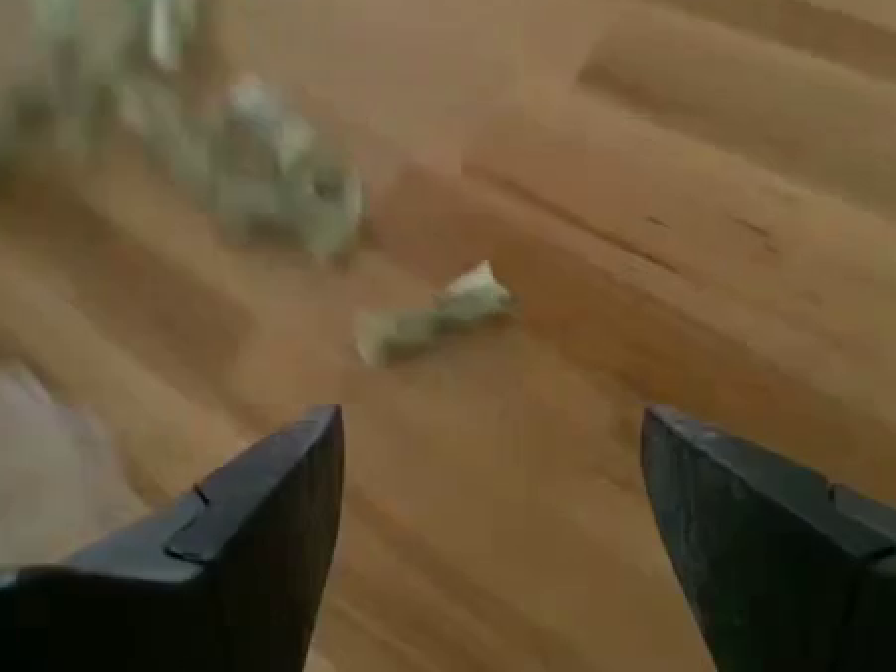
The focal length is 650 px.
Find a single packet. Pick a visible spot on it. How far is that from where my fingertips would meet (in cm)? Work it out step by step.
Where the fingertips would meet: pixel (503, 426), depth ~ 10.9 cm
Single packet: pixel (434, 315), depth ~ 23.7 cm
Forward = object depth - fingertip depth = 23.7 - 10.9 = 12.8 cm
Right of the fingertips ~ -1.3 cm
Down from the fingertips ~ -1.9 cm
Straight-line distance = sqrt(forward**2 + right**2 + down**2) = sqrt(12.8**2 + (-1.3)**2 + (-1.9)**2) = 13.0 cm
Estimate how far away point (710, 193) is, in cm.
21.9
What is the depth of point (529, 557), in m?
0.211
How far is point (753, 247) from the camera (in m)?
0.212
